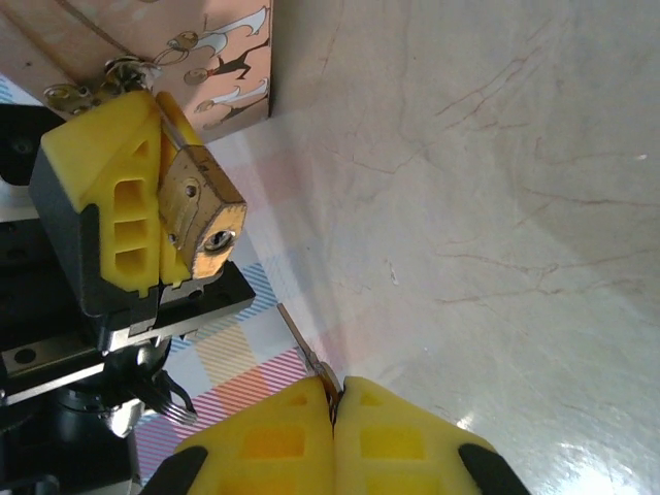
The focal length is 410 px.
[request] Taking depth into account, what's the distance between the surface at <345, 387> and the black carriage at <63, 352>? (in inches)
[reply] Close to 4.5 in.
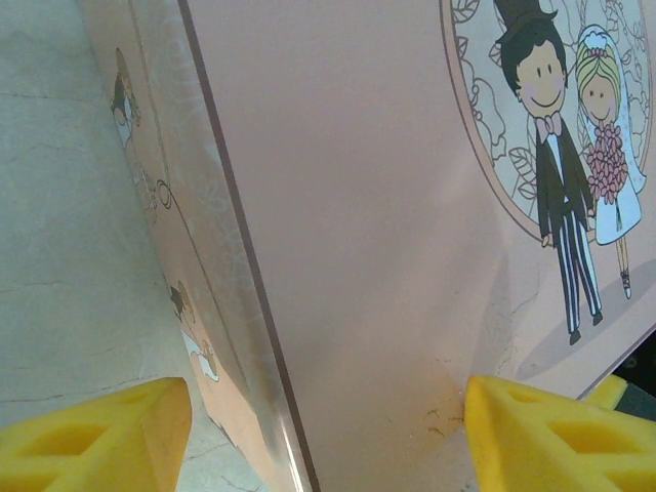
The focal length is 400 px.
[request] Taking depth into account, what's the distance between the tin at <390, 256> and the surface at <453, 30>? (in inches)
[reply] Close to 2.2 in.
